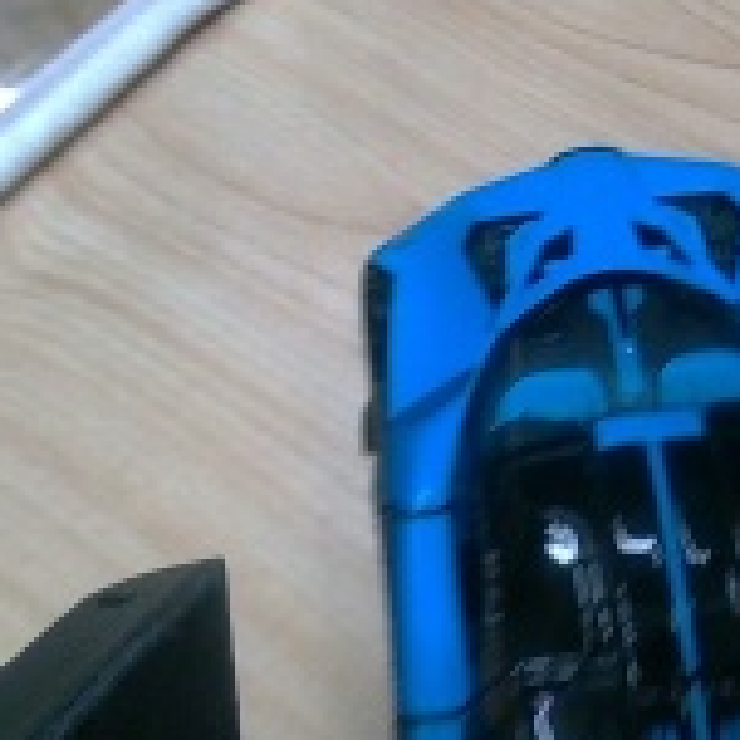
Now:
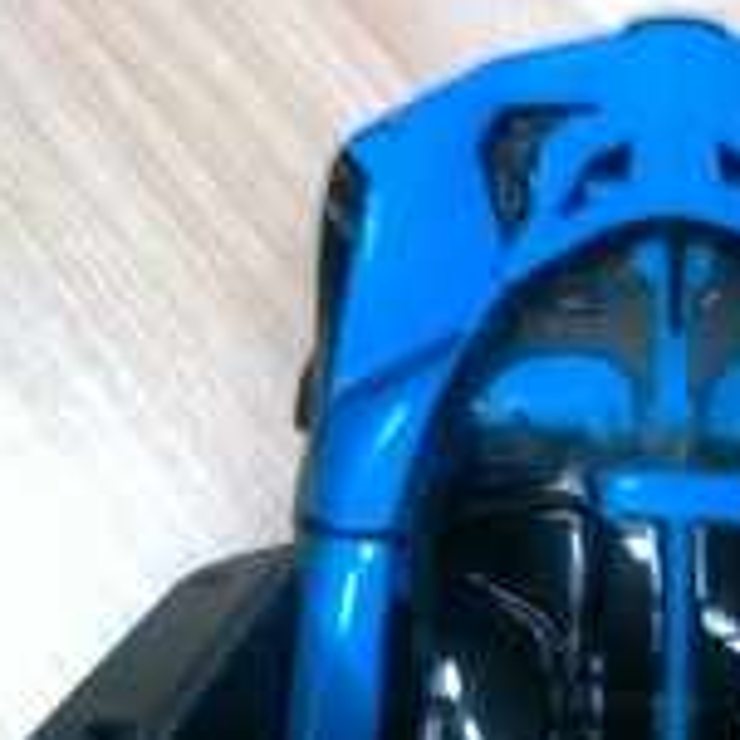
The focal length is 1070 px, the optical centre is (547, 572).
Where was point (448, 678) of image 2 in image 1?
moved
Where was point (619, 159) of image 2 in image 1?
moved
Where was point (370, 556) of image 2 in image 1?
moved
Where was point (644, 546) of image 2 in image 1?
moved
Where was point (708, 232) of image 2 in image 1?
moved
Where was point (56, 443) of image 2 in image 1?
out of view
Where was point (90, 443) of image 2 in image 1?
out of view
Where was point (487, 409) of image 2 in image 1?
moved
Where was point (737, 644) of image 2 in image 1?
moved
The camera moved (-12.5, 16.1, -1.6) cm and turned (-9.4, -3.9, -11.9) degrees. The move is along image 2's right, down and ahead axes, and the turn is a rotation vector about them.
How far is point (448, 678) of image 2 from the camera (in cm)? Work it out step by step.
Match in image 1: it moved, so can't triangulate
Depth ≈ 7.5 cm
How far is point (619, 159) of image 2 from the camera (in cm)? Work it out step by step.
Match in image 1: it moved, so can't triangulate
Depth ≈ 8.8 cm
